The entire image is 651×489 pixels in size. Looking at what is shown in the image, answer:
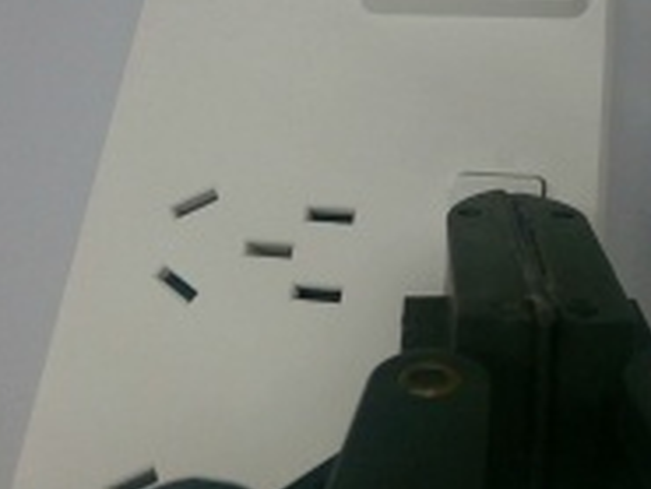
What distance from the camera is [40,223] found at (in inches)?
6.66

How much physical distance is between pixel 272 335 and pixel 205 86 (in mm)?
47

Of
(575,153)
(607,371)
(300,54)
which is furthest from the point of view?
(300,54)

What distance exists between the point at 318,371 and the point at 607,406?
0.055 metres

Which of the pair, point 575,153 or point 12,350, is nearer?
point 575,153

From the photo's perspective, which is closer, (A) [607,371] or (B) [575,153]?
(A) [607,371]

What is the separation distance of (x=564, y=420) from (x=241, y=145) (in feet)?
0.260

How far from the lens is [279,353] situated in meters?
0.119

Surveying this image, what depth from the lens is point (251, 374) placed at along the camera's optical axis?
0.119 m

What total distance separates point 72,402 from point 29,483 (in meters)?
0.013

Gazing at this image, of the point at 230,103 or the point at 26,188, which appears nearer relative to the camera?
the point at 230,103

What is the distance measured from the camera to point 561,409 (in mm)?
70

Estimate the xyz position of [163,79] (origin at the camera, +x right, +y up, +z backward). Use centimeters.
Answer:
(-2.8, 3.0, -14.1)

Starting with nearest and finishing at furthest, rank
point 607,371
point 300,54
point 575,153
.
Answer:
point 607,371
point 575,153
point 300,54

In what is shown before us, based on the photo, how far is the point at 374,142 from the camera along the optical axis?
125mm

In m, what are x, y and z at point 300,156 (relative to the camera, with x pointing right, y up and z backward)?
(-0.004, 0.015, -0.128)

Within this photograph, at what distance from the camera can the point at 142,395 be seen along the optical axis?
0.407ft

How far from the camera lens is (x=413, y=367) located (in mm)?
71

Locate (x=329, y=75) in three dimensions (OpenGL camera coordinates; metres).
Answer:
(0.001, 0.029, -0.131)

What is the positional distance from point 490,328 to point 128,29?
13.5 centimetres

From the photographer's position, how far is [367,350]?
0.115 m

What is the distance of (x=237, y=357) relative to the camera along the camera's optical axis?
4.76 inches
